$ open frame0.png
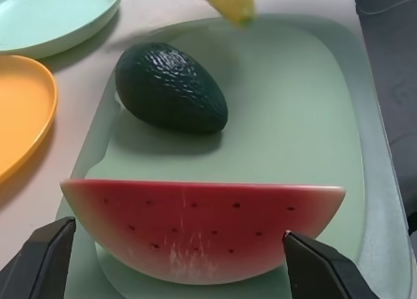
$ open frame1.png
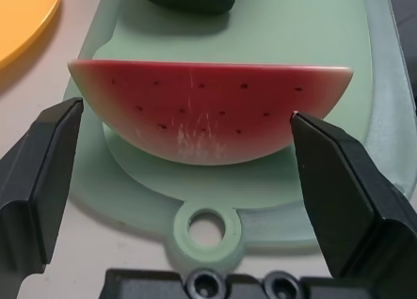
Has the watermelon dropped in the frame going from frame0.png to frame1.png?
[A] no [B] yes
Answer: [A]
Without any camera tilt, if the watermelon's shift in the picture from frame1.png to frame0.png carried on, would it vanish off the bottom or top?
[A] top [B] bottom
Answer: [B]
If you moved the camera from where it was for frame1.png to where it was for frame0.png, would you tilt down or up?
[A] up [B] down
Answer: [A]
